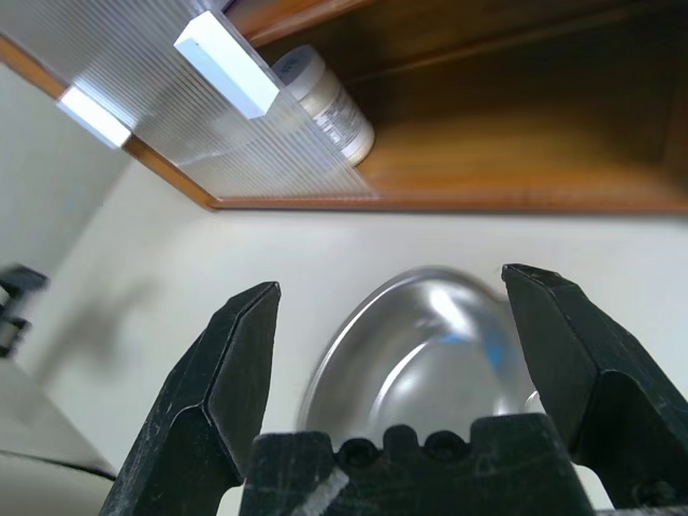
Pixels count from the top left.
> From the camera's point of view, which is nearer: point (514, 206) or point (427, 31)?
point (514, 206)
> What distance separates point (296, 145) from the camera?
30 centimeters
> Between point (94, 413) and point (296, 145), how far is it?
33 centimeters
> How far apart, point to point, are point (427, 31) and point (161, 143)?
26 centimeters
